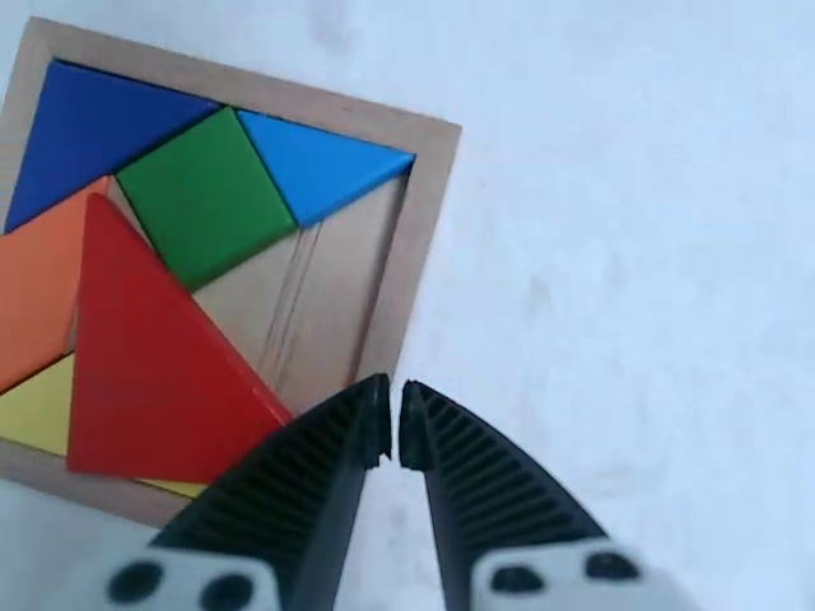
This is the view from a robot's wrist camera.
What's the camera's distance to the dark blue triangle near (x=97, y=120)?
I'd say 6.1 in.
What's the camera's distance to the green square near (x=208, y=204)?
I'd say 6.0 in.
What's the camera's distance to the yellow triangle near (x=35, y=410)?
I'd say 6.2 in.
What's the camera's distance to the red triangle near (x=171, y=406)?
I'd say 6.0 in.
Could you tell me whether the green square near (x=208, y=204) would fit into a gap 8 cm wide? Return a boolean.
True
